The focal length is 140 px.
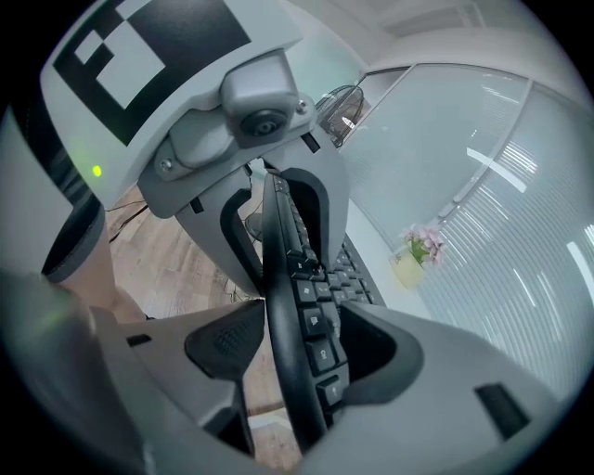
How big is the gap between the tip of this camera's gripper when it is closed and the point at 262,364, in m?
0.788

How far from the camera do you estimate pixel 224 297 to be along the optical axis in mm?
702

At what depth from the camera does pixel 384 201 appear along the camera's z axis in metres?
0.685

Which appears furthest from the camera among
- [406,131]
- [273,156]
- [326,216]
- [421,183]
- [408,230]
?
[406,131]

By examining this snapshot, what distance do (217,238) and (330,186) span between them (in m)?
0.093

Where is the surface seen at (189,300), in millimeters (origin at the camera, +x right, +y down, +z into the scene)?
(-567, 330, 576)

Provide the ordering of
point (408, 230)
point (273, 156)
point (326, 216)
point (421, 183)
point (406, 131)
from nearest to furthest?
point (273, 156), point (326, 216), point (408, 230), point (421, 183), point (406, 131)

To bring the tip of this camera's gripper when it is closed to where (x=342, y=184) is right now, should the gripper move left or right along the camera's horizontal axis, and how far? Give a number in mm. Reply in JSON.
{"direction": "right", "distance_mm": 39}

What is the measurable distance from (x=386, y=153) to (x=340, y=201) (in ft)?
3.151

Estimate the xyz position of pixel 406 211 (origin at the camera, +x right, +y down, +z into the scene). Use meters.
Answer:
(0.516, -0.118, 0.581)

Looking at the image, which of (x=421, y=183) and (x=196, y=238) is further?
(x=421, y=183)

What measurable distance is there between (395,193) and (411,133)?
44.1cm

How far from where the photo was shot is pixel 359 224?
0.556m

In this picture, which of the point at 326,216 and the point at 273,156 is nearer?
the point at 273,156

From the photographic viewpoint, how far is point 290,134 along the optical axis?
0.248ft

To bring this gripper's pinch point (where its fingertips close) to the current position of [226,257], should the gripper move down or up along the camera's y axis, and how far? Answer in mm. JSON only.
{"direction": "up", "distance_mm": 37}

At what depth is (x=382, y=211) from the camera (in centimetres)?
68.1

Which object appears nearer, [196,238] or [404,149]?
[196,238]

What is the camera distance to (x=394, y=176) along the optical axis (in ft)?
2.182

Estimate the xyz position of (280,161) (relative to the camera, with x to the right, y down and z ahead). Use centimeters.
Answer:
(-1.3, -5.0, 8.7)

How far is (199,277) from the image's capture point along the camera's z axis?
0.680 m

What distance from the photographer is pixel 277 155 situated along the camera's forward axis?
84 millimetres

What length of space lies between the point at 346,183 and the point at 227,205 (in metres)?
0.090

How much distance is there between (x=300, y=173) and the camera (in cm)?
9.5

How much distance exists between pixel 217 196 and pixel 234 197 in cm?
1.1

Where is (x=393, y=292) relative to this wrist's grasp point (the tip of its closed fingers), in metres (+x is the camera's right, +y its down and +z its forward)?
(0.251, 0.096, 0.207)

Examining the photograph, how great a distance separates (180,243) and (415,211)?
1.315 m
